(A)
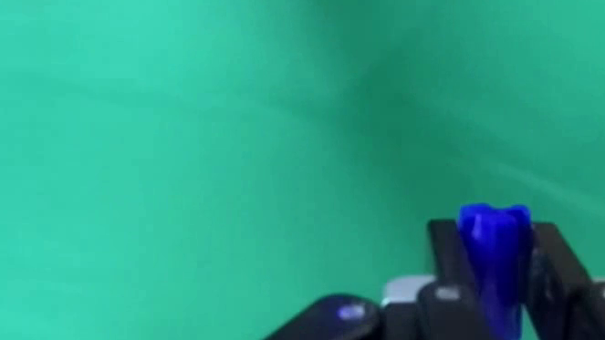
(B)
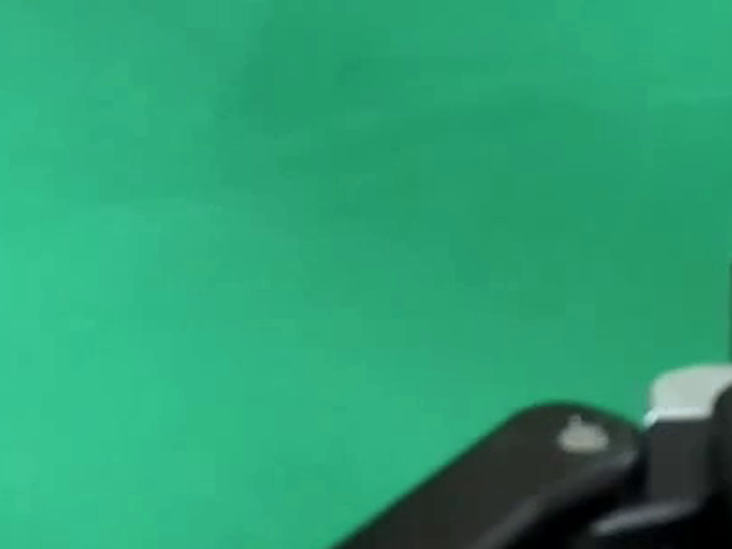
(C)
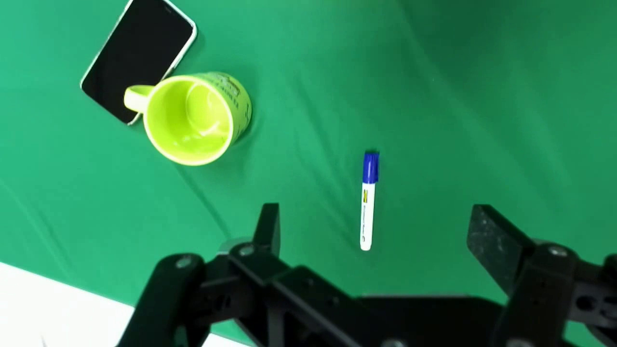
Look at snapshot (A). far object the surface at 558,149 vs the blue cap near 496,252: The surface at 558,149
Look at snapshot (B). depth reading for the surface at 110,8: 15.9 inches
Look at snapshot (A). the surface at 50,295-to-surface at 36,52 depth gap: 2.6 inches
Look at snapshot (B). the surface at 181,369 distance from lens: 13.2 inches
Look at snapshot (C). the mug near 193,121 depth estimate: 16.7 inches
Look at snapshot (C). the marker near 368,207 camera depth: 17.7 inches
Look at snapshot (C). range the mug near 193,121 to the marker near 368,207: 9.5 inches
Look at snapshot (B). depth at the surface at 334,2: 16.2 inches
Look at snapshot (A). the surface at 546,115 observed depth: 17.8 inches
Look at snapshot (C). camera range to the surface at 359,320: 3.0 inches
